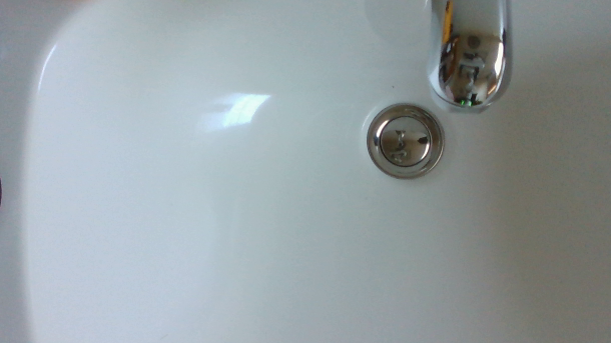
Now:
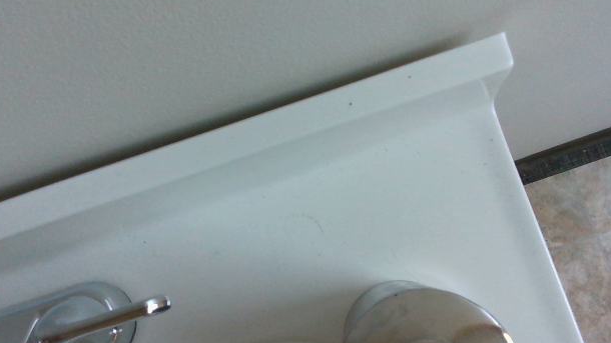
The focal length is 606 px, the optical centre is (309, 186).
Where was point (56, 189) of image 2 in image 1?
out of view
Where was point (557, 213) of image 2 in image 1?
out of view
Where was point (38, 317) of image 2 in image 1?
out of view
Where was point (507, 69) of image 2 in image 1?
out of view
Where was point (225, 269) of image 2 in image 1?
out of view
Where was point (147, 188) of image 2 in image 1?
out of view
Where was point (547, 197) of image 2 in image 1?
out of view
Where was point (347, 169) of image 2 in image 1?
out of view
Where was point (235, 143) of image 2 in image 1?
out of view
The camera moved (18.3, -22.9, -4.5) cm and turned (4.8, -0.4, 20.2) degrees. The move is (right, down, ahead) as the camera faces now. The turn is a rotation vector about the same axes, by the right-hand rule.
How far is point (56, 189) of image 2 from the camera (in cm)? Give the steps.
Match in image 1: out of view, so can't triangulate
Estimated depth ≈ 32.3 cm
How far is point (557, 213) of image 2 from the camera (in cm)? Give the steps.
Match in image 1: out of view, so can't triangulate
Estimated depth ≈ 131.5 cm
